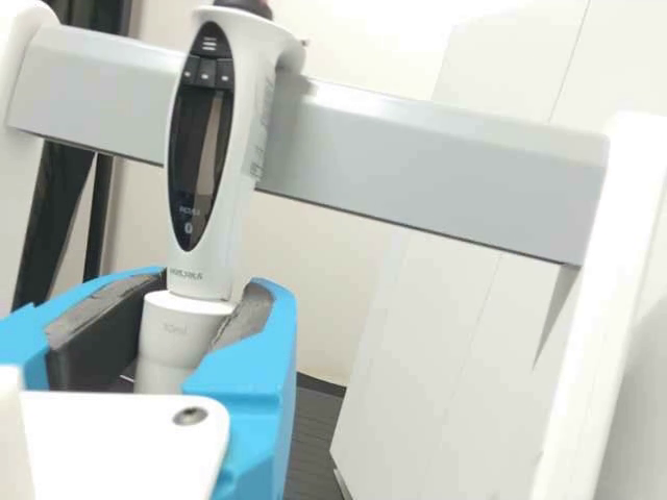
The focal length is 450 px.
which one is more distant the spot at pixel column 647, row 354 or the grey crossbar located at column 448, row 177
the spot at pixel column 647, row 354
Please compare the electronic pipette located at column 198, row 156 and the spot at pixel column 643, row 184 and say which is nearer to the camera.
the electronic pipette located at column 198, row 156
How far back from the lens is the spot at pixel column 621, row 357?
6.1 in
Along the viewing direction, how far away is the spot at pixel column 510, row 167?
6.8 in
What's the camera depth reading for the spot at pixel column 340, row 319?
34.3 in
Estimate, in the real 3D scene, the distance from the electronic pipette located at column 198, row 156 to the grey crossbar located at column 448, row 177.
3.8 in
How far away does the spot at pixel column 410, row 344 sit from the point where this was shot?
15.0 in
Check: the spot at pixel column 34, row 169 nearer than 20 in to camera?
yes
